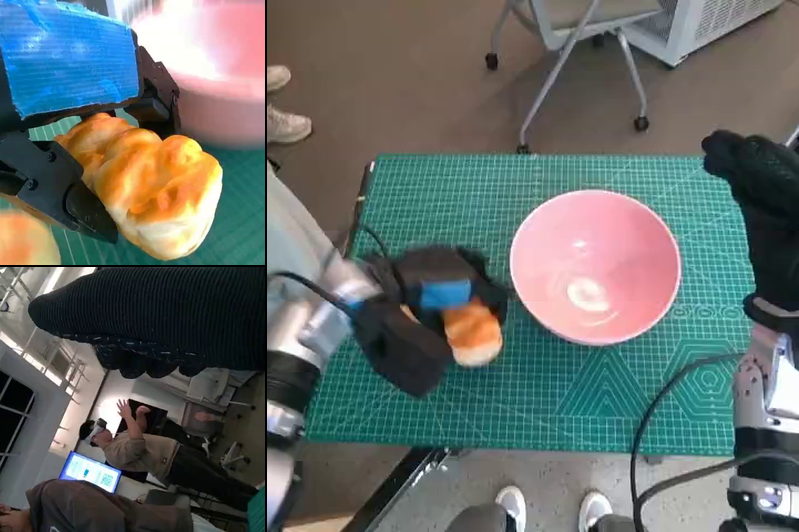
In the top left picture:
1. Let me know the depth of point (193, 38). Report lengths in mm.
Around 271 mm.
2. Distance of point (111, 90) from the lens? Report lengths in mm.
Approximately 74 mm.
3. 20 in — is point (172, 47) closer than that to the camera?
Yes
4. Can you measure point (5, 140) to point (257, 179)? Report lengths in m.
0.203 m
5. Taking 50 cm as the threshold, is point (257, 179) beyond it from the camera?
No
